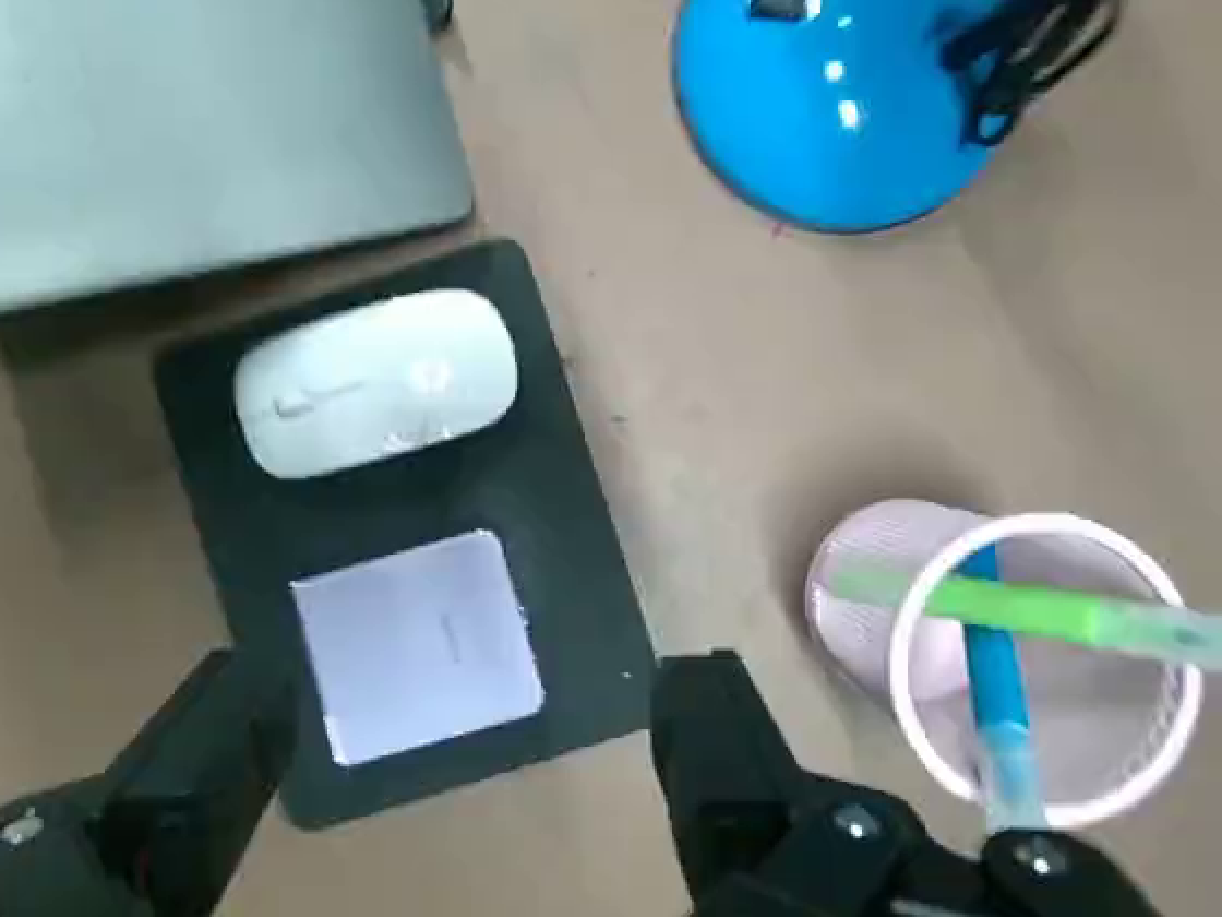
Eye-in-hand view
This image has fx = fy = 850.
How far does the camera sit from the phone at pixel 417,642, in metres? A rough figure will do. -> 0.34 metres
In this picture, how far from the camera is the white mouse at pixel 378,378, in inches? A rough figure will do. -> 13 inches
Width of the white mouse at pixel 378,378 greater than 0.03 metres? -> yes
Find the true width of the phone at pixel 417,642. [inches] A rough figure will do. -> 4 inches
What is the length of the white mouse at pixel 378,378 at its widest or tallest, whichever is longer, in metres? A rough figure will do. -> 0.11 metres
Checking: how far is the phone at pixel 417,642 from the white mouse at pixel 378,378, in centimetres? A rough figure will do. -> 11 centimetres
